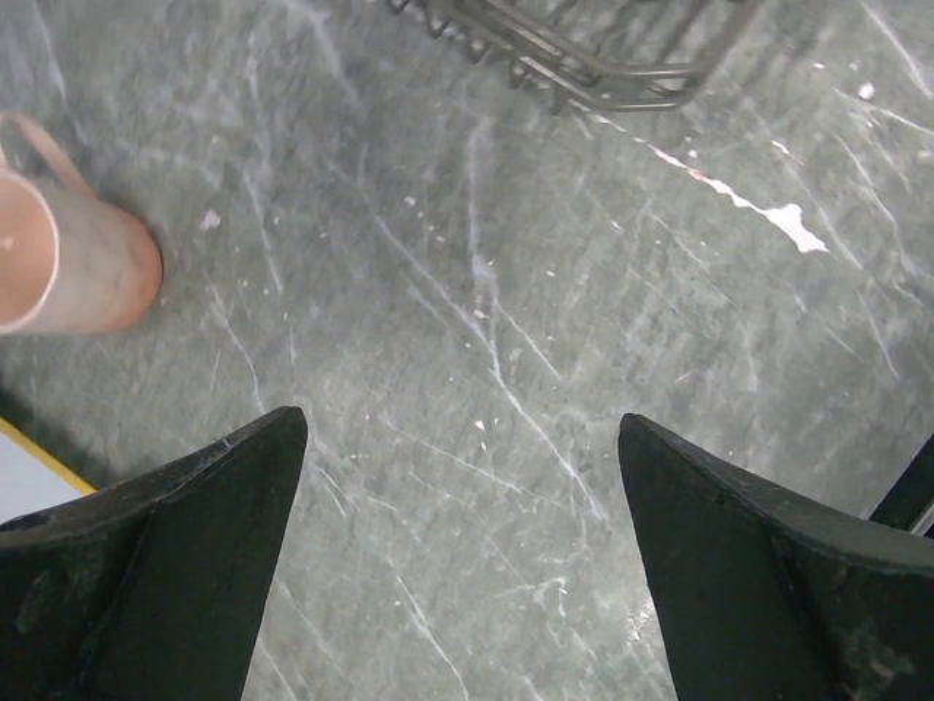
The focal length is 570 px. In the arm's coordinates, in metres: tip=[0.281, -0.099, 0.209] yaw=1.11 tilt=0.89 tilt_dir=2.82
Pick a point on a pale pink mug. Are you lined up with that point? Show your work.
Pale pink mug: at (79, 259)
Going straight down, the gripper lands at: (531, 388)
Error right in the picture ≈ -0.236 m
Error up in the picture ≈ 0.073 m
Picture right, in the arm's axes = (cos(yaw), sin(yaw)) = (cos(1.11), sin(1.11)) = (0.445, 0.896)
Picture up, in the arm's axes = (-sin(yaw), cos(yaw)) = (-0.896, 0.445)
Move = error right × picture right + error up × picture up = -0.236 × (0.445, 0.896) + 0.073 × (-0.896, 0.445) = (-0.170, -0.179) m
Goal = tip + move = (0.281, -0.099) + (-0.170, -0.179) = (0.111, -0.278) m
Length of the move = √((-0.170)² + (-0.179)²) = 0.247 m
Lined up (within 0.02 m)? 0.247 ≥ 0.02, so no
